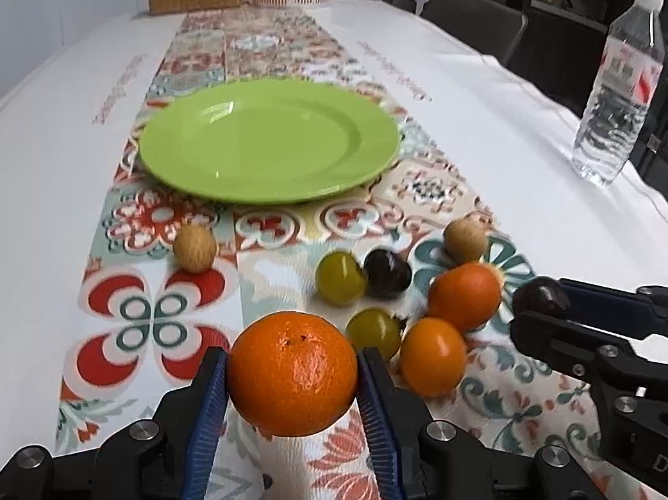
the big mandarin at pixel (293, 373) width: 3.7 centimeters
Distance (the empty green plate at pixel (271, 139), the big mandarin at pixel (293, 373)): 26.3 centimeters
farther from lens, the empty green plate at pixel (271, 139) or the big mandarin at pixel (293, 373): The empty green plate
